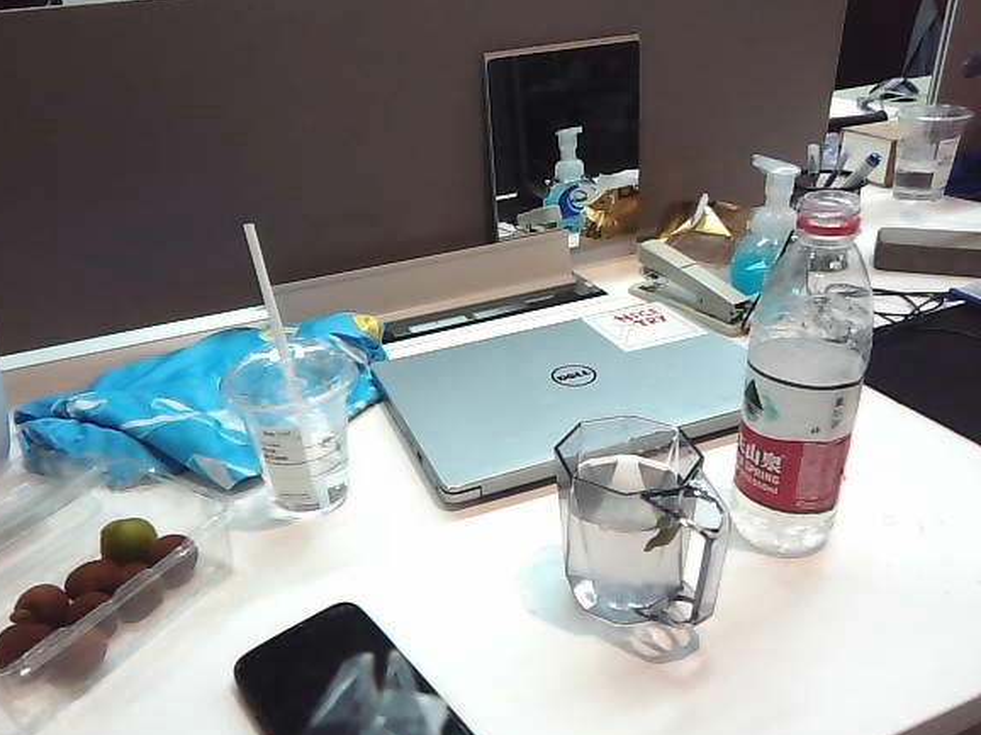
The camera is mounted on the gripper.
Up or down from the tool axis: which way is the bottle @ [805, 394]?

down

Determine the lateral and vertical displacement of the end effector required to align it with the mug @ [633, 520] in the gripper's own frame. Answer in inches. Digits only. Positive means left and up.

[-4.1, -7.3]

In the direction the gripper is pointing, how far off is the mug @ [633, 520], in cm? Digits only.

25.9

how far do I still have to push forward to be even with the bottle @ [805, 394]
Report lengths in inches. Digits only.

12.6

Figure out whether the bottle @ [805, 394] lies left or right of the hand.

right

